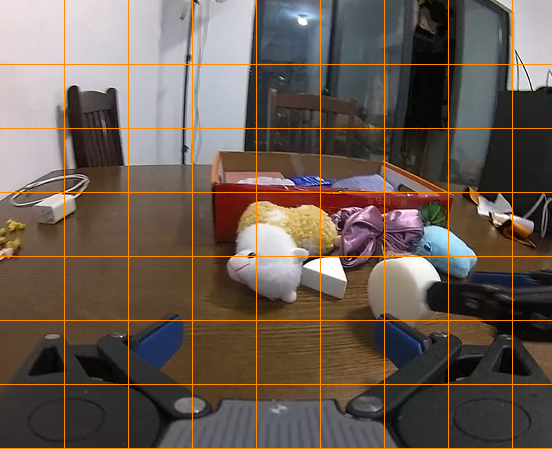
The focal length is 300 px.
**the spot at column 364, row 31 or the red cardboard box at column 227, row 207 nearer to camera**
The red cardboard box at column 227, row 207.

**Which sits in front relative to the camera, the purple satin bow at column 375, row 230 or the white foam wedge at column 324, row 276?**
The white foam wedge.

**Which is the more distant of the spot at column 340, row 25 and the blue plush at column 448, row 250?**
The spot at column 340, row 25.

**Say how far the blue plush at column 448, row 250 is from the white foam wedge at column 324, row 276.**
6.3 inches.

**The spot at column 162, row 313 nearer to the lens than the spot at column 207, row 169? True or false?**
True.

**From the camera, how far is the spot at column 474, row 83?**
79.1 inches.

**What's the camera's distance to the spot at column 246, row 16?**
64.3 inches.

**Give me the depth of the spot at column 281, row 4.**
67.8 inches.

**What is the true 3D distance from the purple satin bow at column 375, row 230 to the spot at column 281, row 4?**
82.3 inches.

